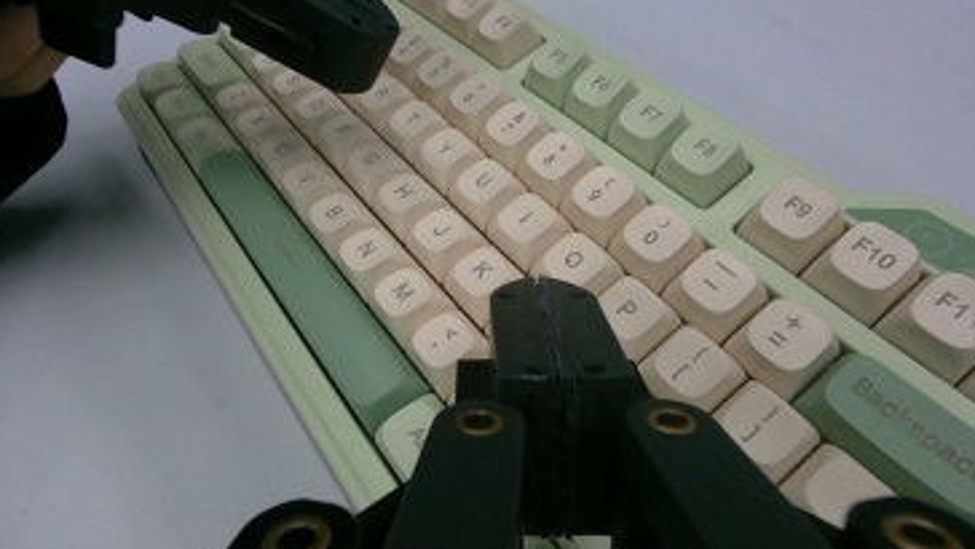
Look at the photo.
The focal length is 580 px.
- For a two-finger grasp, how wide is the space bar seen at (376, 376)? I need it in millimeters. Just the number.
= 17
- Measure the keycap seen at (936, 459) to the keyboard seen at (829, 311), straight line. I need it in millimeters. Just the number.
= 37
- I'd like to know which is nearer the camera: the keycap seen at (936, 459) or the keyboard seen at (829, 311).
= keycap
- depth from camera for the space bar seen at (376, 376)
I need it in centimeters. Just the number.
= 13.8
